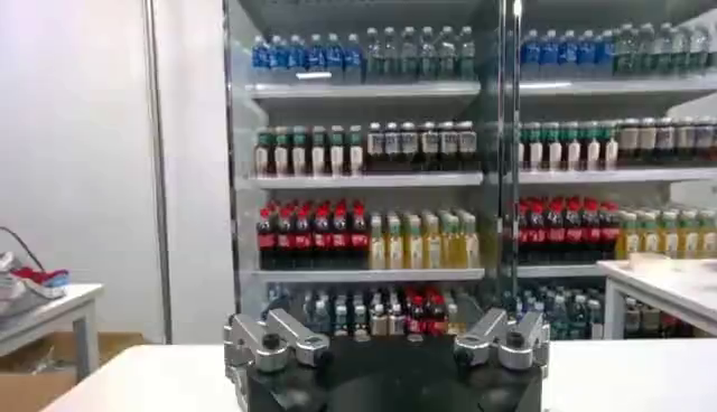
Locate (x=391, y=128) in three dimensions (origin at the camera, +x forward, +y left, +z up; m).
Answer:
(1.430, -0.123, 0.320)

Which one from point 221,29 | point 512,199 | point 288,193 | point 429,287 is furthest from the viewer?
point 221,29

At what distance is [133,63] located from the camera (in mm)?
1960

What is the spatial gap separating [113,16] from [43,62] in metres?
0.458

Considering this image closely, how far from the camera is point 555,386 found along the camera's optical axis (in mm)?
520

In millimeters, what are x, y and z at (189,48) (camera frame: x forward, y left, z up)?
(1955, 903, 864)

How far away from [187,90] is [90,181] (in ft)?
2.435

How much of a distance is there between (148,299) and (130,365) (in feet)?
5.509

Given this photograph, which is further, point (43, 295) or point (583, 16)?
point (583, 16)

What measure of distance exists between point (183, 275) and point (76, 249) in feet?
2.042

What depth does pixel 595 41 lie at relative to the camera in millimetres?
1431

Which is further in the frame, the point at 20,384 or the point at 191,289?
the point at 191,289

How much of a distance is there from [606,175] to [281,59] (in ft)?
4.319

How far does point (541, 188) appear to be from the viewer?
65.14 inches

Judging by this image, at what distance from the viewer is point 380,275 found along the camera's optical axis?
1.377 meters

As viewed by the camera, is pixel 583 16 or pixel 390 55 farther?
pixel 583 16

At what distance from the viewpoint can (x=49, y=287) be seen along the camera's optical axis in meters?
1.040

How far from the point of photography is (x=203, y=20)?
1946mm

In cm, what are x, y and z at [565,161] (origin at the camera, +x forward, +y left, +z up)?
(143.5, -80.2, 19.2)

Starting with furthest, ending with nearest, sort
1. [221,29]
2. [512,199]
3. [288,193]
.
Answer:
[221,29] → [288,193] → [512,199]

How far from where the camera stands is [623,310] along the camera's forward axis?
1.187m

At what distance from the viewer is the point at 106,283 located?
205.2 centimetres

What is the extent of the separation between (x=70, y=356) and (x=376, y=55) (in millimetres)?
2146
